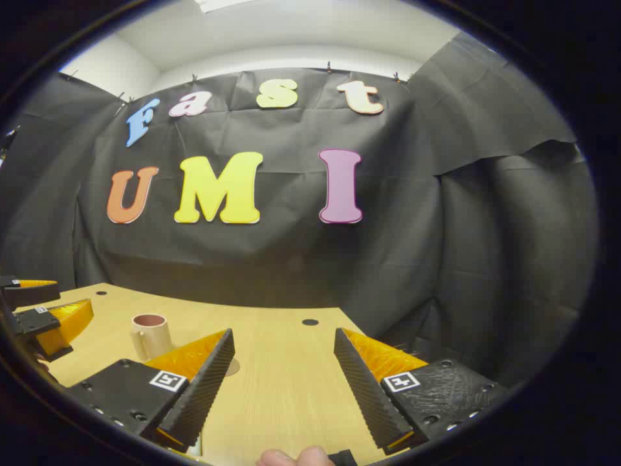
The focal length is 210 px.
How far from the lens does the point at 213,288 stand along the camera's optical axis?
71.0 centimetres

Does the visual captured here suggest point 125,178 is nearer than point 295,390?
No

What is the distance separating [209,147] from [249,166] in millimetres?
246

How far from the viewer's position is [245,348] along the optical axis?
411 mm

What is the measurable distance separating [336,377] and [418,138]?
102.0 cm

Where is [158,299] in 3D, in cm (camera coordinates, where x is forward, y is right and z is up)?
(62.9, -60.2, -30.6)

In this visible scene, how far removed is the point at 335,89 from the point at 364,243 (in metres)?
0.882

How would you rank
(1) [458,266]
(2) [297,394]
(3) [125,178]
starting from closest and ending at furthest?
(2) [297,394], (1) [458,266], (3) [125,178]

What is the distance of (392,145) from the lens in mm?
756

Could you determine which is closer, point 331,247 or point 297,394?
point 297,394

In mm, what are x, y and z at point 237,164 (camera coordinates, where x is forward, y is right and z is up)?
(773, -292, 325)

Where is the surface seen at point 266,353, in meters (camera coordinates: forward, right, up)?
(0.404, -0.094, -0.320)

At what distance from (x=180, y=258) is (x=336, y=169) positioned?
72.1 cm

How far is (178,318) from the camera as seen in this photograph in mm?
507

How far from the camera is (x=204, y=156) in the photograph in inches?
30.57

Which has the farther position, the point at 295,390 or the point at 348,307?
the point at 348,307

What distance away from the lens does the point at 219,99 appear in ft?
2.653

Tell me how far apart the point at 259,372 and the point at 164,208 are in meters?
0.807

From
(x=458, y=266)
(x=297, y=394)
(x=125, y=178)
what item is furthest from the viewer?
(x=125, y=178)

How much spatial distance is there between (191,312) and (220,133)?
0.866m

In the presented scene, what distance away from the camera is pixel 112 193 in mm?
727

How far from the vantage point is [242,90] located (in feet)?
2.644

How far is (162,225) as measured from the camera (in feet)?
2.360
